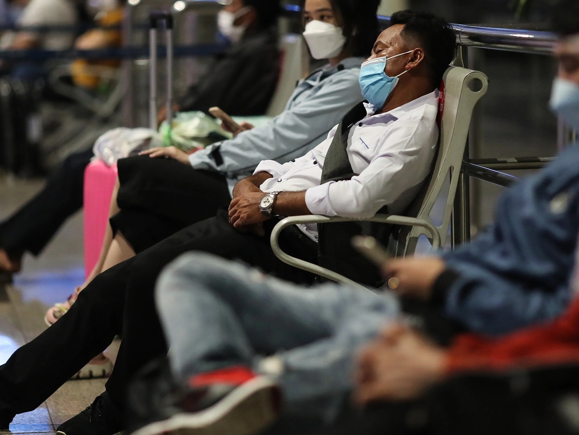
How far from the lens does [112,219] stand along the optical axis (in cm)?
684

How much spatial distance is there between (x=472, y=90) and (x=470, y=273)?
189 cm

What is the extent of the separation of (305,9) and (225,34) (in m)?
3.67

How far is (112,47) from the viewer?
14.6 metres

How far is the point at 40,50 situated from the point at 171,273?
31.5 ft

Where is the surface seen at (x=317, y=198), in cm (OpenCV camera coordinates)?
(7, -5, 559)

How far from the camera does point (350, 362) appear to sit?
3445 millimetres

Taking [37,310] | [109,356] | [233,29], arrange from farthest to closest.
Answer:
[233,29]
[37,310]
[109,356]

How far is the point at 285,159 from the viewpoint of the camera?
23.4 feet

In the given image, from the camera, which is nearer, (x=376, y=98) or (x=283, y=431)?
(x=283, y=431)

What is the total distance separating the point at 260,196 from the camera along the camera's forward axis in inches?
230

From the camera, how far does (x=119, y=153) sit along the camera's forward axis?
7.93 metres

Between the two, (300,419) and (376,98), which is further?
(376,98)

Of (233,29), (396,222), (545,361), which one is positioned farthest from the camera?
(233,29)

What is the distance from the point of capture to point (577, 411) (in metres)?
3.03

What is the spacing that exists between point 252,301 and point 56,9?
12.9 meters

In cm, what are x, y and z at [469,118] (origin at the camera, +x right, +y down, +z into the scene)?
(48, -26, 550)

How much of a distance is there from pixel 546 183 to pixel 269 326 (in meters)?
0.56

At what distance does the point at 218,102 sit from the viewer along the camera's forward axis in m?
9.27

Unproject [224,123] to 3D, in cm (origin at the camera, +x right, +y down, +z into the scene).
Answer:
(-24, -35, 775)

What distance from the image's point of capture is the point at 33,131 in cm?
1434

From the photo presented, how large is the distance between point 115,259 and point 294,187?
0.86m

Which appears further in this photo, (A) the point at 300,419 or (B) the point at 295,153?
(B) the point at 295,153
